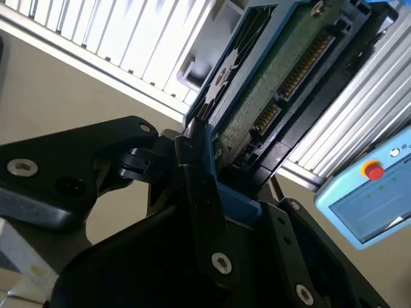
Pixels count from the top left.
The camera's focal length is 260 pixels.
Work out how far the spot at (x=40, y=226) is from the camera's viewpoint. Report lengths in millimetres. Just the number.
Answer: 63
Tell me how far into the scene the pendant near (x=370, y=191) sits, measured from the camera. Report lengths in millimetres. Just the number.
Answer: 505
Of the spot at (x=74, y=117) and the spot at (x=55, y=46), is the latter farther from the camera?
Answer: no
Work out how far the pendant near (x=370, y=191) is from the spot at (x=64, y=167). Report lengths in millimetres. Just the number.
Answer: 576
Depth of the spot at (x=64, y=167) from the viewer in millimetres? Just the number.
Answer: 73
Which is at less depth: the spot at (x=80, y=102) or the spot at (x=122, y=36)?
Answer: spot at (x=122, y=36)
